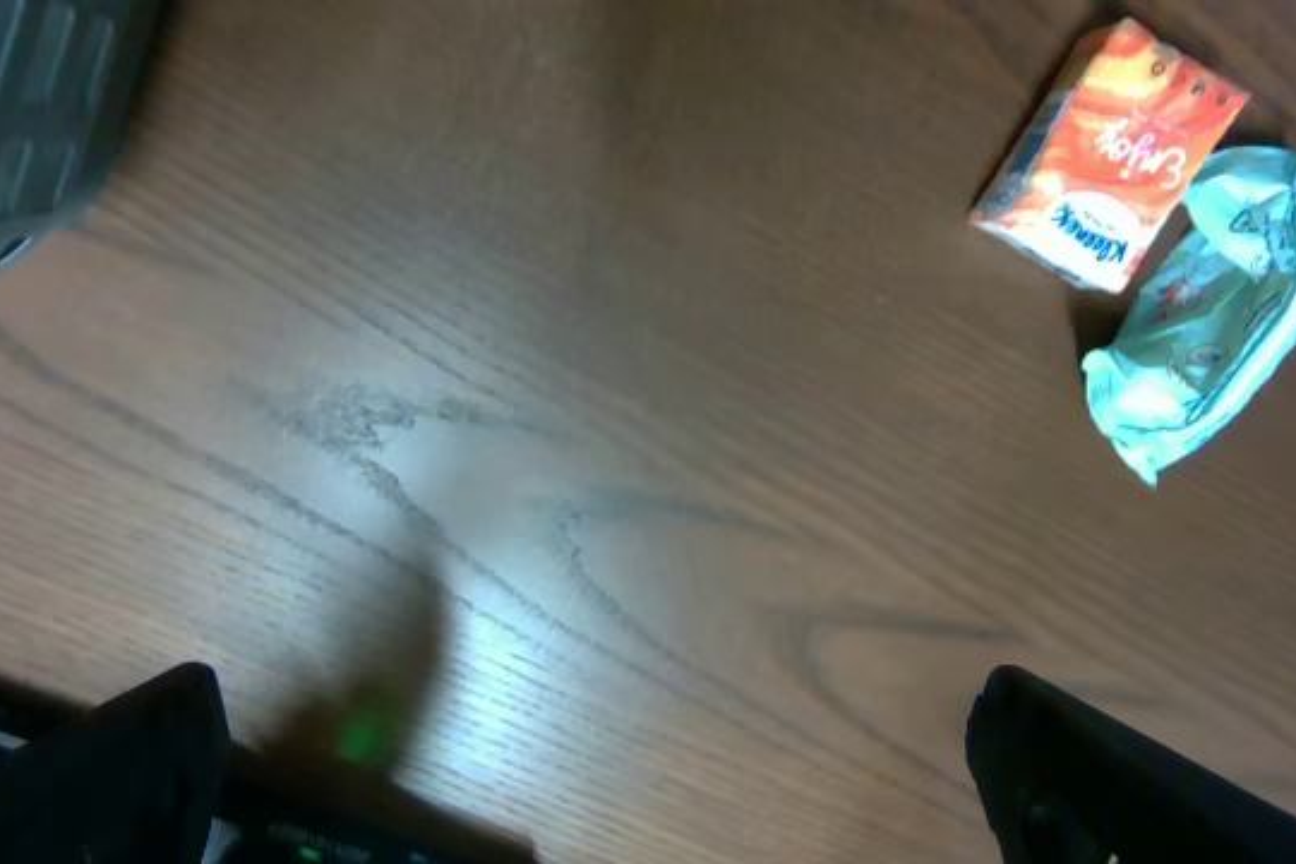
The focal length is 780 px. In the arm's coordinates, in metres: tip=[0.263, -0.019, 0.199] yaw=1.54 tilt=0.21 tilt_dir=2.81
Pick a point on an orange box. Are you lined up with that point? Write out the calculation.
Orange box: at (1136, 111)
Where the gripper would land: (558, 377)
Offset right in the picture ≈ 0.187 m
Offset up in the picture ≈ 0.096 m
Picture right, in the arm's axes = (cos(yaw), sin(yaw)) = (cos(1.54), sin(1.54)) = (0.031, 1.000)
Picture up, in the arm's axes = (-sin(yaw), cos(yaw)) = (-1.000, 0.031)
Move = offset right × picture right + offset up × picture up = 0.187 × (0.031, 1.000) + 0.096 × (-1.000, 0.031) = (-0.090, 0.190) m
New position = tip + move = (0.263, -0.019) + (-0.090, 0.190) = (0.173, 0.171) m
Length of the move = √((-0.090)² + 0.190²) = 0.210 m
Lined up (within 0.02 m)? 0.210 ≥ 0.02, so no
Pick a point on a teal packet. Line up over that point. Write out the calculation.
Teal packet: at (1249, 284)
Where the gripper would land: (558, 377)
Offset right in the picture ≈ 0.238 m
Offset up in the picture ≈ 0.041 m
Picture right, in the arm's axes = (cos(yaw), sin(yaw)) = (cos(1.54), sin(1.54)) = (0.031, 1.000)
Picture up, in the arm's axes = (-sin(yaw), cos(yaw)) = (-1.000, 0.031)
Move = offset right × picture right + offset up × picture up = 0.238 × (0.031, 1.000) + 0.041 × (-1.000, 0.031) = (-0.034, 0.239) m
New position = tip + move = (0.263, -0.019) + (-0.034, 0.239) = (0.229, 0.220) m
Length of the move = √((-0.034)² + 0.239²) = 0.241 m
Lined up before moving (within 0.02 m)? 0.241 ≥ 0.02, so no
